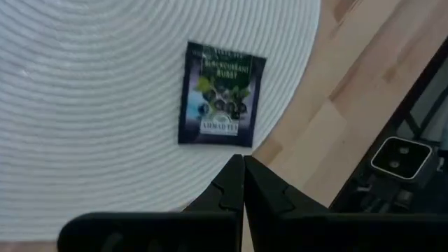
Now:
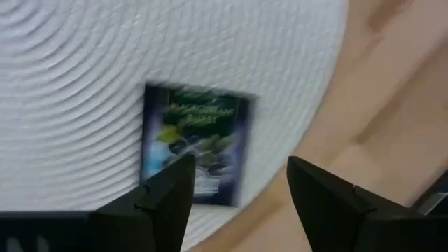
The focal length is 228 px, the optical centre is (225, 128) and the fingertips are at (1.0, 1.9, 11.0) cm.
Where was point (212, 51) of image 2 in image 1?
[234, 22]
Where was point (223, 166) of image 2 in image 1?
[241, 112]
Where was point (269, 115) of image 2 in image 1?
[272, 73]
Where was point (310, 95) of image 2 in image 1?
[299, 60]
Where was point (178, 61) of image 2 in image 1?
[210, 28]
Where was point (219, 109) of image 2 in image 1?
[238, 67]
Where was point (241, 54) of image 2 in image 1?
[253, 26]
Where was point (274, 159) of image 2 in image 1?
[276, 109]
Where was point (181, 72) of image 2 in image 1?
[212, 37]
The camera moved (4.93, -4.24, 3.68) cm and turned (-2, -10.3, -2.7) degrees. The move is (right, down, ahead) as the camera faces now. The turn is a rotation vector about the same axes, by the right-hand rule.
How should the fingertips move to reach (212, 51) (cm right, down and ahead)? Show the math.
Match in image 1: (234, 22)
Lens distortion: small
With the camera's turn undone = (234, 22) rotated by (2, 10.3, 2.7) degrees = (282, 11)
Parallax in x = 282 - 212 = 70 px
Pixels from centre = 282 - 225 = 57 px
Depth = (focal length × move right - pixels from centre × move ahead) / parallax = (228 × 4.93 - 57 × 3.68) / 70 = (1124.04 - 209.76) / 70 = 914.28 / 70 = 13.1 cm
Right of the camera = (x - centre x) × depth / focal length = (212 - 225) × 13.1 / 228 = -0.7 cm
Down from the camera = (y - centre y) × depth / focal length = (51 - 128) × 13.1 / 228 = -4.4 cm
Offset = (right, down, depth) - fingertips = (-0.7, -4.4, 13.1) - (1.0, 1.9, 11.0) = (-1.7, -6.3, 2.1) cm
If I closed now, would that point be between the fingertips? no
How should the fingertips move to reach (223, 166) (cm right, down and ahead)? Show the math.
Match in image 1: (241, 112)
Lens distortion: small
With the camera's turn undone = (241, 112) rotated by (2, 10.3, 2.7) degrees = (284, 105)
Parallax in x = 284 - 223 = 61 px
Pixels from centre = 284 - 225 = 59 px
Depth = (focal length × move right - pixels from centre × move ahead) / parallax = (228 × 4.93 - 59 × 3.68) / 61 = (1124.04 - 217.12) / 61 = 906.92 / 61 = 14.9 cm
Right of the camera = (x - centre x) × depth / focal length = (223 - 225) × 14.9 / 228 = -0.1 cm
Down from the camera = (y - centre y) × depth / focal length = (166 - 128) × 14.9 / 228 = 2.5 cm
Offset = (right, down, depth) - fingertips = (-0.1, 2.5, 14.9) - (1.0, 1.9, 11.0) = (-1.1, 0.6, 3.9) cm
If I closed now, would that point be between the fingertips? no
